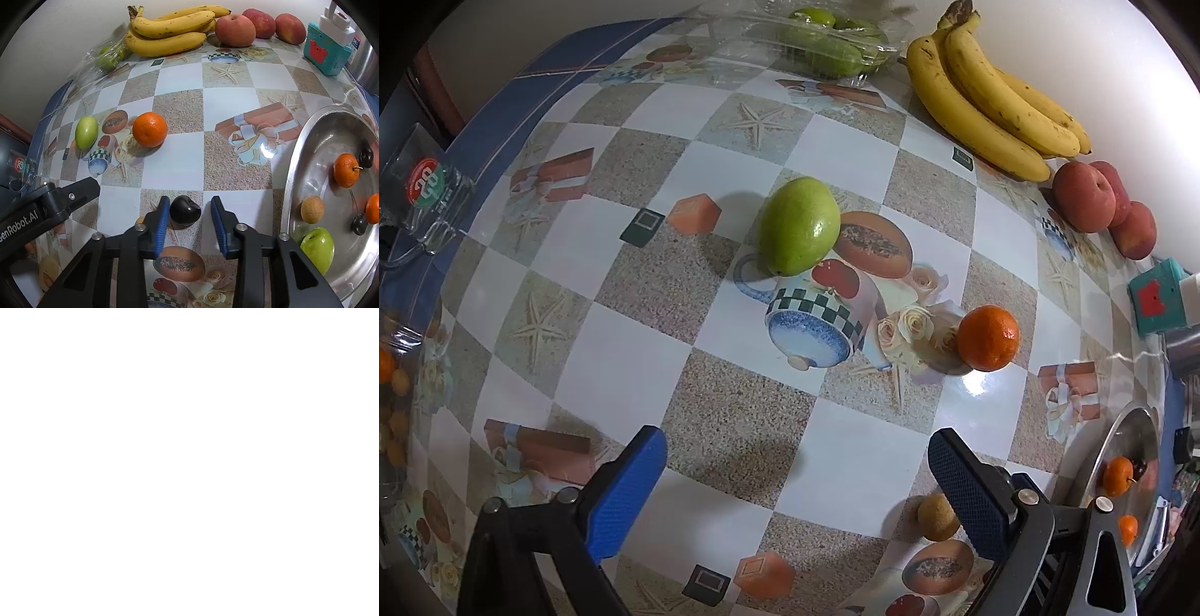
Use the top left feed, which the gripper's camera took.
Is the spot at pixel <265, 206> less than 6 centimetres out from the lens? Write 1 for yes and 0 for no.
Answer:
0
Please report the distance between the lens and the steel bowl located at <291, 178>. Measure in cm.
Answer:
Looks like 8.9 centimetres.
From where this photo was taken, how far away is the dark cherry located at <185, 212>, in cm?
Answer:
Close to 11.4 centimetres.
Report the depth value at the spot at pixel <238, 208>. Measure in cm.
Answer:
That's 12.2 centimetres.
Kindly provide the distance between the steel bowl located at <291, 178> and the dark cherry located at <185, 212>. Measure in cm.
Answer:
Close to 8.9 centimetres.
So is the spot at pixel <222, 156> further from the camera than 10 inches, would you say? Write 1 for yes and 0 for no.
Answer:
0
